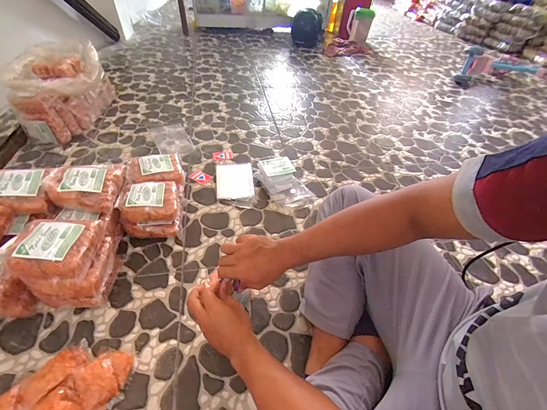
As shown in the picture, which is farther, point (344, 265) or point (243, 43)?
point (243, 43)

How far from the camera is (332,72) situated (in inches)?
73.06

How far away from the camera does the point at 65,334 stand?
1.965 ft

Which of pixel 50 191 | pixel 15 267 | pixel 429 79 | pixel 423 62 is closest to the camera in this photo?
pixel 15 267

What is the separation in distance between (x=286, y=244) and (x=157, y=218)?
0.419 m

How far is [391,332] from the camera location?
512mm

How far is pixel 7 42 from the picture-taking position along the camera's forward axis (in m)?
1.105

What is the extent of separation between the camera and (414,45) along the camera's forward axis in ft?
7.371

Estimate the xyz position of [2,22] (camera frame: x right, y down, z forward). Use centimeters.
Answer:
(-112.7, -76.1, 109.8)

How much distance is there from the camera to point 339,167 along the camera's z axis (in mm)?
1096

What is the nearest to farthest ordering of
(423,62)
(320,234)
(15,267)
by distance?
(320,234) → (15,267) → (423,62)

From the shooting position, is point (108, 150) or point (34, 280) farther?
point (108, 150)

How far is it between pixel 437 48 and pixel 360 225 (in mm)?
2617

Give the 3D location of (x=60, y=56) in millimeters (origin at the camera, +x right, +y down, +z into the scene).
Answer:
(-849, -592, 1049)

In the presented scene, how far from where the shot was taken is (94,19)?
5.316 feet

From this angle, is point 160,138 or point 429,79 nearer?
point 160,138

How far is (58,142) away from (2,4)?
68.2cm

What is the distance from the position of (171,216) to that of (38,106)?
2.305 ft

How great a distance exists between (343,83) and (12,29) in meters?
1.693

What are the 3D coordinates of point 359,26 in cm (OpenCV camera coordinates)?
(70.3, -146.3, 216.5)

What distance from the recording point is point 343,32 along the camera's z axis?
8.002 feet

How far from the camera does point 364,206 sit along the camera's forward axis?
436mm

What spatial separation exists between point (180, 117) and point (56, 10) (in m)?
0.930
